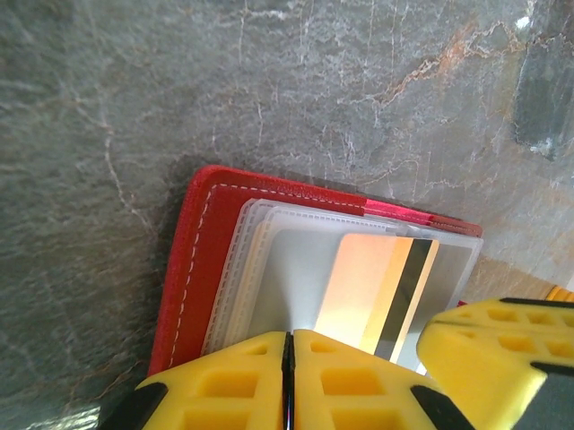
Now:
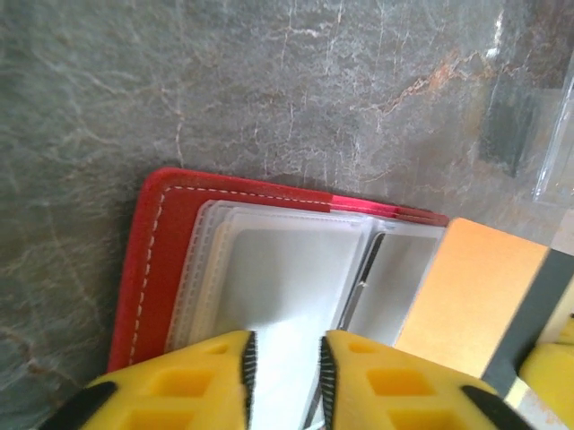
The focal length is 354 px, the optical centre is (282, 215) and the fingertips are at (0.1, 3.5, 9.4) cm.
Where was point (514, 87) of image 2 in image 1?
[548, 60]
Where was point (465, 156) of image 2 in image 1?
[488, 144]
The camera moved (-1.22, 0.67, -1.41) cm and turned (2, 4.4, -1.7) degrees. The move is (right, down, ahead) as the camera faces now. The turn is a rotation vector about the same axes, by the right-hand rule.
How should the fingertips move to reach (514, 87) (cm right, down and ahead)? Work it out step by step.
In image 1: (548, 60)
Lens distortion: small
With the camera's turn undone = (548, 60) rotated by (-2, -4.4, 1.7) degrees = (508, 89)
Parallax in x = 508 - 514 = -6 px, too small to triangulate
Depth by eye ≈ 19.0 cm
Right of the camera ≈ 12.6 cm
Down from the camera ≈ -7.0 cm
Offset = (right, down, depth) - fingertips = (12.6, -7.0, 19.0) - (0.1, 3.5, 9.4) = (12.5, -10.5, 9.6) cm
Between the fingers? no
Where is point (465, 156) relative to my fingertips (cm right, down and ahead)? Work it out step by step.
In image 1: (488, 144)
Lens distortion: small
With the camera's turn undone = (488, 144) rotated by (-2, -4.4, 1.7) degrees = (454, 165)
Parallax in x = 454 - 465 = -11 px
Pixels from centre = 454 - 282 = 172 px
Depth = (focal length × move right - pixels from centre × move ahead) / parallax = (354 × (-1.22) - 172 × (-1.41)) / (-11) = (-431.88 - (-242.52)) / (-11) = -189.36 / (-11) = 17.2 cm
Right of the camera = (x - centre x) × depth / focal length = (465 - 282) × 17.2 / 354 = 8.9 cm
Down from the camera = (y - centre y) × depth / focal length = (156 - 215) × 17.2 / 354 = -2.9 cm
Offset = (right, down, depth) - fingertips = (8.9, -2.9, 17.2) - (0.1, 3.5, 9.4) = (8.8, -6.4, 7.8) cm
Between the fingers? no
